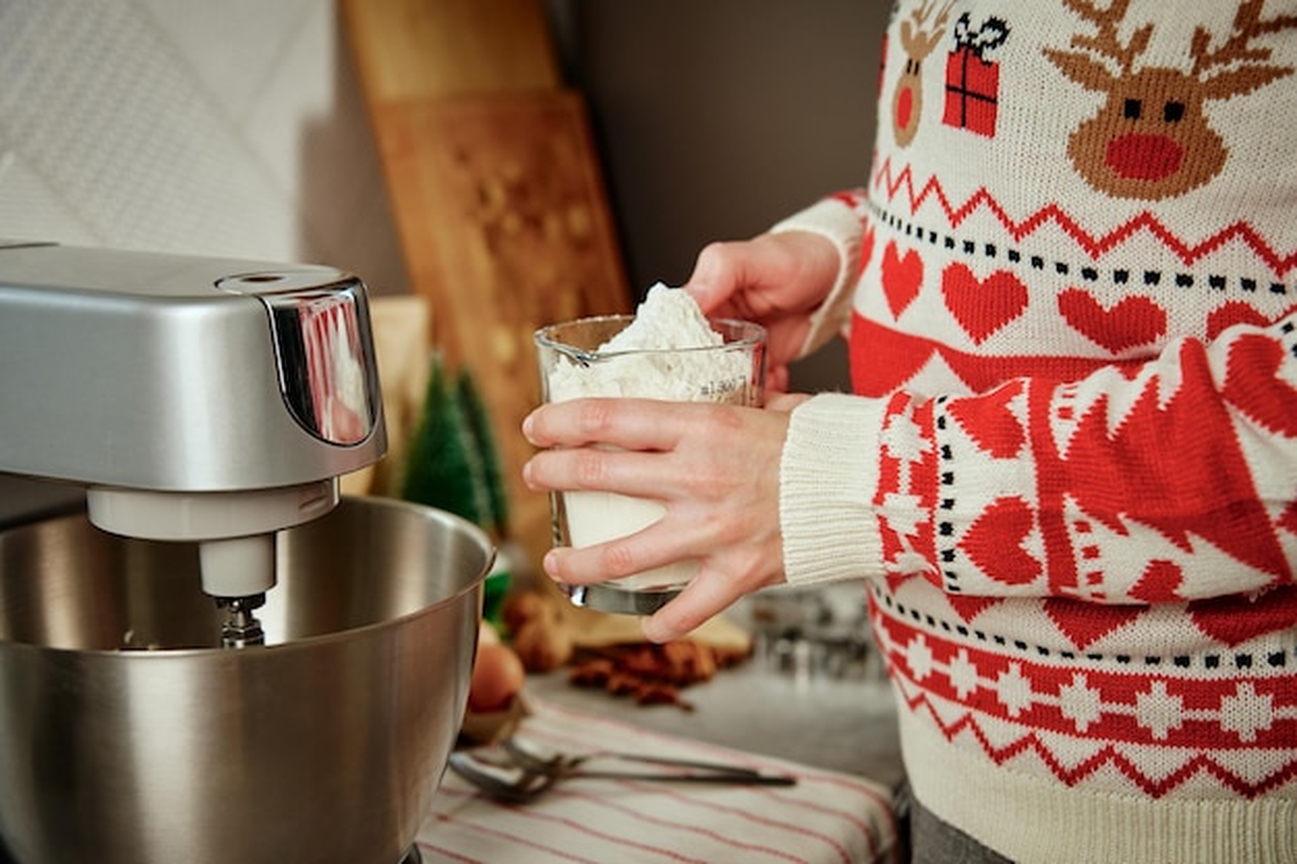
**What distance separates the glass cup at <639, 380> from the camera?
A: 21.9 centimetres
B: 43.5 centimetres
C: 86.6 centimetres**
C

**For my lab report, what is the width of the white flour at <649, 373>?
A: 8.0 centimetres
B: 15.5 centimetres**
A

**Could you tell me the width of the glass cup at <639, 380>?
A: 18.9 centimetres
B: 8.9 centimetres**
B

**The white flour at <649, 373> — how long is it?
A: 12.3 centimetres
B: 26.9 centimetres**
A

